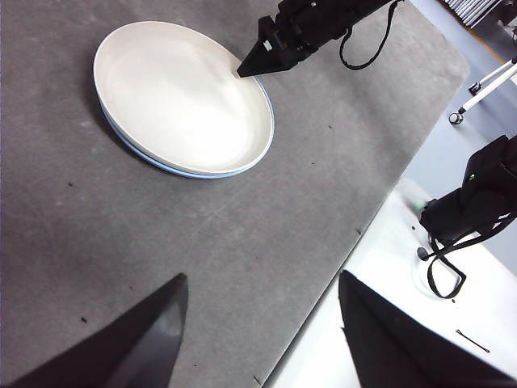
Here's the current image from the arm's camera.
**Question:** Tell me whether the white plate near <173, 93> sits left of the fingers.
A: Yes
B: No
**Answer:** A: Yes

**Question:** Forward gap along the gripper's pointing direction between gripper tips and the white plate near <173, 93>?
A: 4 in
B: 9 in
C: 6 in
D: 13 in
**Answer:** D: 13 in

